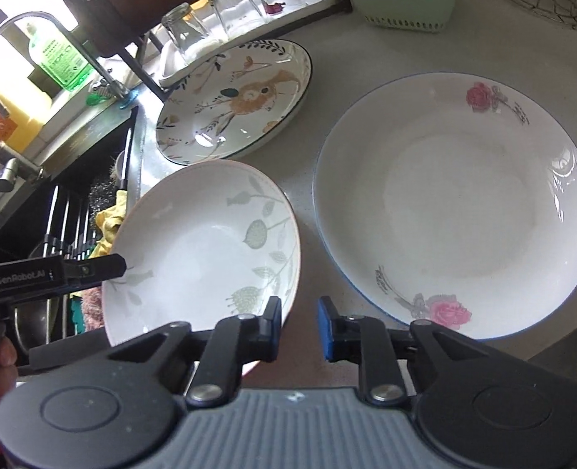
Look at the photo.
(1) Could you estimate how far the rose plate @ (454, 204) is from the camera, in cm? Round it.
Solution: roughly 19 centimetres
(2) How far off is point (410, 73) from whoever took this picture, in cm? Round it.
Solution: roughly 25 centimetres
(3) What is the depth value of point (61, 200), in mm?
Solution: roughly 461 millimetres
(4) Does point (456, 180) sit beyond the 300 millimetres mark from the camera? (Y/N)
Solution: N
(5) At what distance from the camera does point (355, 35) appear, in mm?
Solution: roughly 301 millimetres
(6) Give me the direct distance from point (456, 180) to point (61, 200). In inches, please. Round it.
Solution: roughly 24 inches
